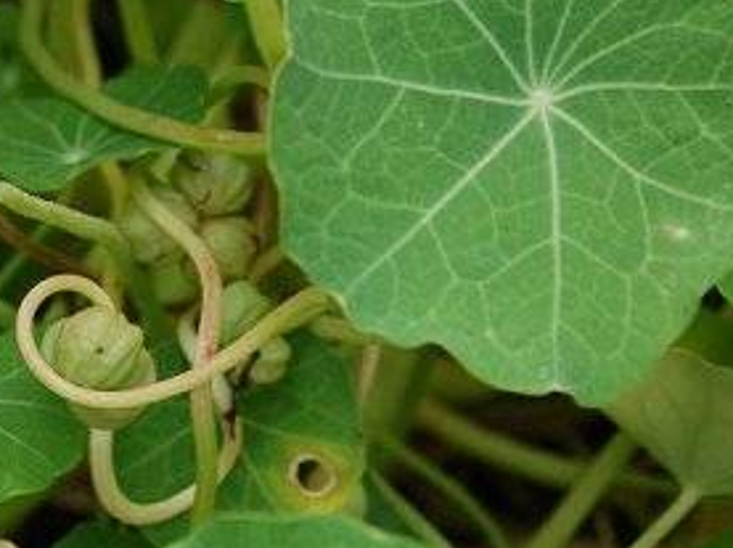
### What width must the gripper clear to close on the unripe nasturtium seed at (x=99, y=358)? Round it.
1 centimetre

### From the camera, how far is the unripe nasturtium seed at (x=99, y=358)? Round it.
41 centimetres

